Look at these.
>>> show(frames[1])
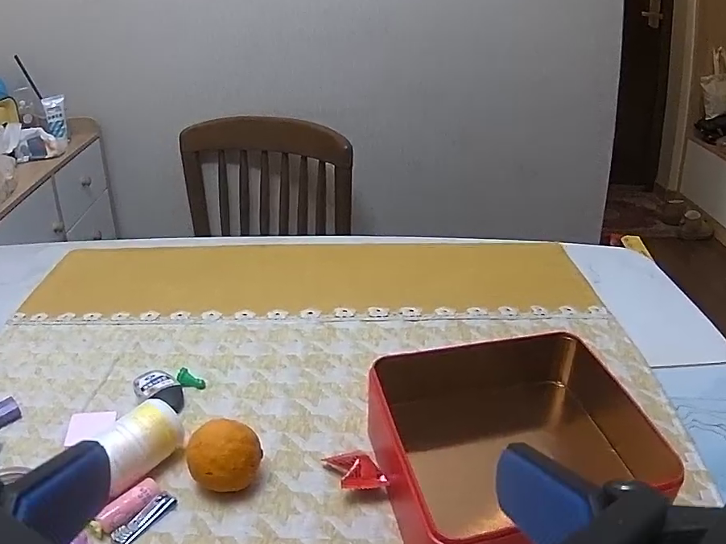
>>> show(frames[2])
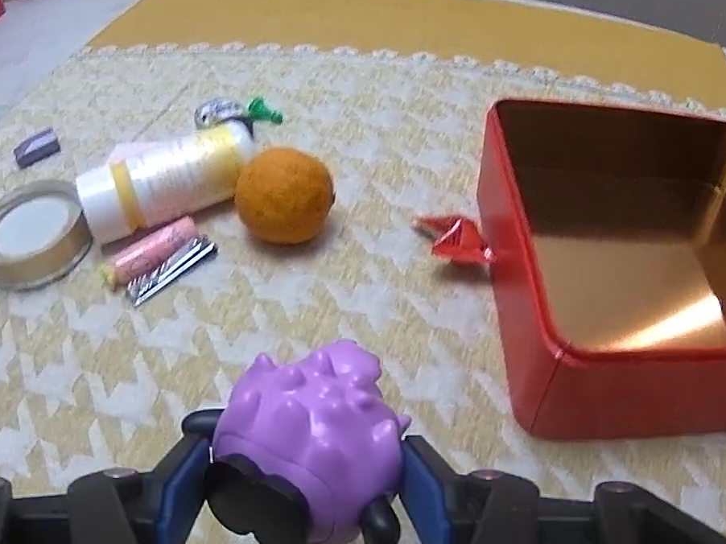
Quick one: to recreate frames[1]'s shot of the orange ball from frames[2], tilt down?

no

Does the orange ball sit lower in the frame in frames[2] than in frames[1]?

no

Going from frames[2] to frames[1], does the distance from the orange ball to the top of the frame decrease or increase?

increase

